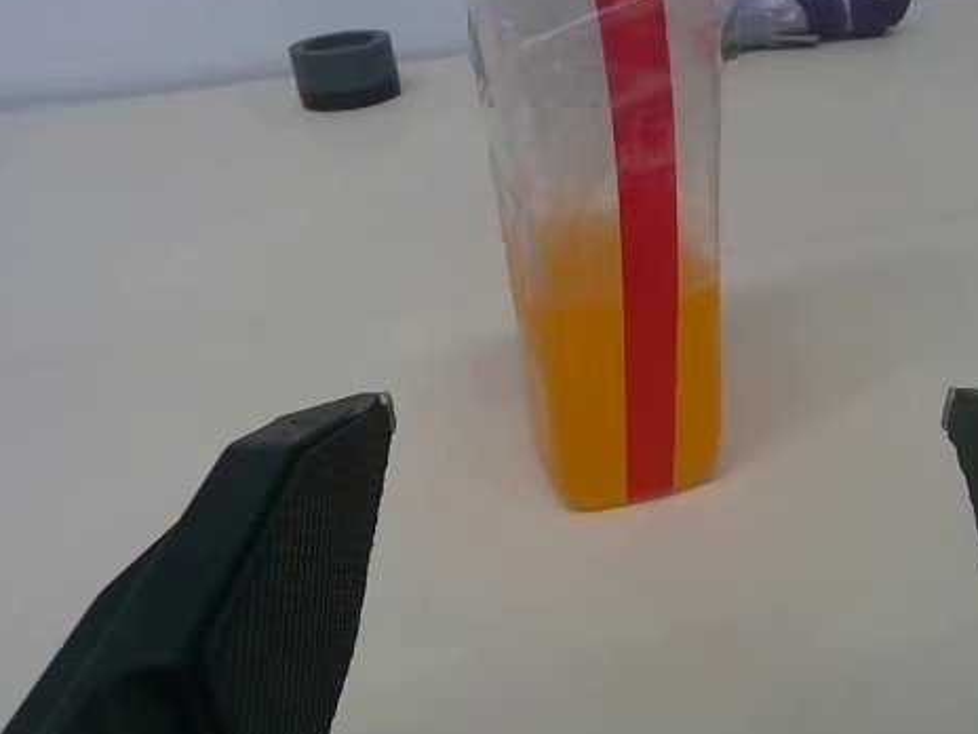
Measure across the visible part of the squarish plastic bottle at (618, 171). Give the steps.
Actual size ≈ 4.7 cm
Edges: (493, 175), (718, 168)
Size in pixels = √((718 - 493)² + (175 - 168)²) = 225 px
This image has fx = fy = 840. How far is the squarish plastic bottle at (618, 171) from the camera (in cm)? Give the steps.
Depth = focal length × actual size / size in pixels = 840 × 4.7 / 225 = 17.5 cm
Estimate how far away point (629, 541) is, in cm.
19.4
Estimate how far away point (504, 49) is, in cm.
15.8
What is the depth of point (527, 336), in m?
0.190
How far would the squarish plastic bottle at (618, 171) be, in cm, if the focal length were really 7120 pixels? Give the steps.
Depth = focal length × actual size / size in pixels = 7120 × 4.7 / 225 = 148.7 cm
